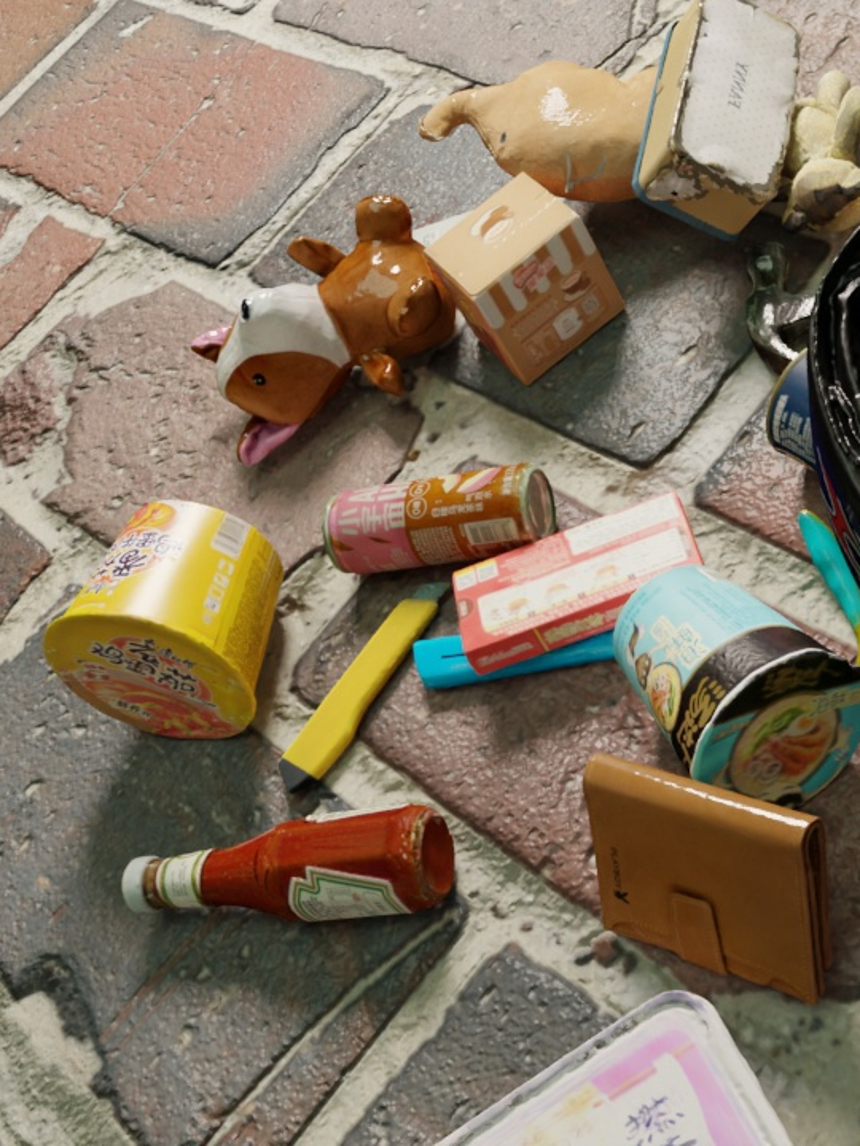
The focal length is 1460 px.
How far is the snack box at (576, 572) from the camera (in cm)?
89.4
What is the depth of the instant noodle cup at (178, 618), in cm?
95.4
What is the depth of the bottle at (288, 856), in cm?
85.6
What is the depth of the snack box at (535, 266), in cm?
102.4
